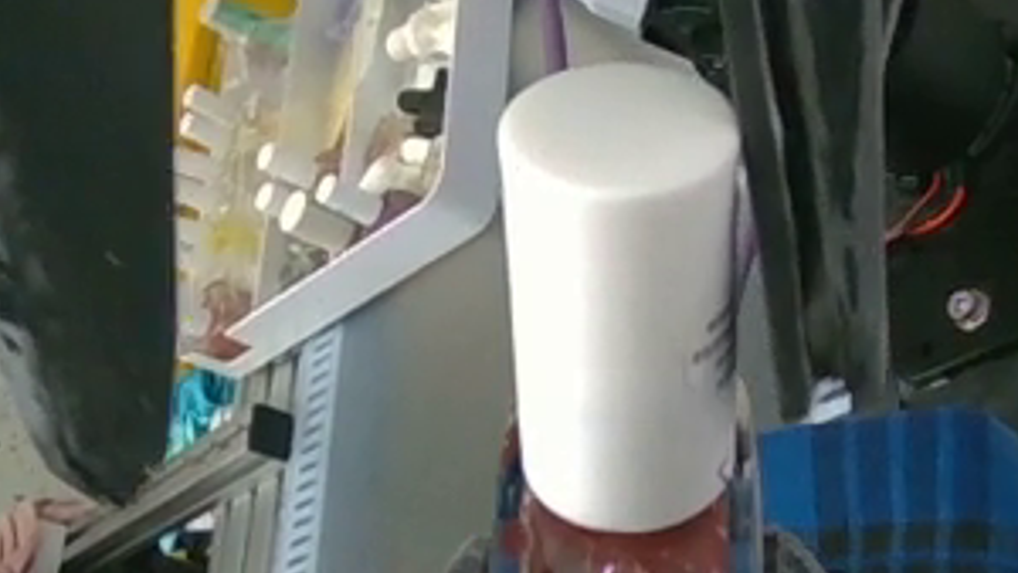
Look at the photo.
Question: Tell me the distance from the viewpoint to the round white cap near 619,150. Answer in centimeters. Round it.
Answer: It's about 9 cm away.

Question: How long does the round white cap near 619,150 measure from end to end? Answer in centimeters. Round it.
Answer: Maybe 3 cm.

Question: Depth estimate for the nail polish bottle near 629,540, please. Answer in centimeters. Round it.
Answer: 11 cm.

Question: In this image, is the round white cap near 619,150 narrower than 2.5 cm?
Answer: yep

